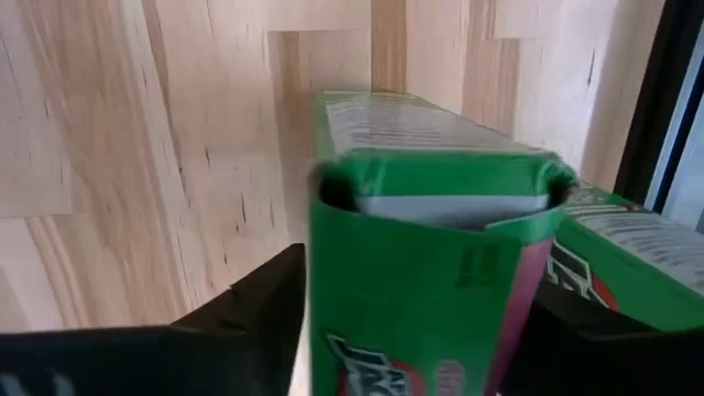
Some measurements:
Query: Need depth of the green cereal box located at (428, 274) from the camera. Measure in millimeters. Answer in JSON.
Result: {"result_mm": 56}
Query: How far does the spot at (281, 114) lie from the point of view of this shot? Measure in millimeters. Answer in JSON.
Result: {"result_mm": 162}
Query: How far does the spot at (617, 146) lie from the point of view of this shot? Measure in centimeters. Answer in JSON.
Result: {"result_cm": 19.4}
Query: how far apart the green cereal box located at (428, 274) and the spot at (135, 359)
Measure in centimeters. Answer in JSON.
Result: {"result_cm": 4.0}
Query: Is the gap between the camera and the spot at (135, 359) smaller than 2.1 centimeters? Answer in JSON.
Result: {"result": false}
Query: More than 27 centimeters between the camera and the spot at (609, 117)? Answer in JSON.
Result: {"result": false}
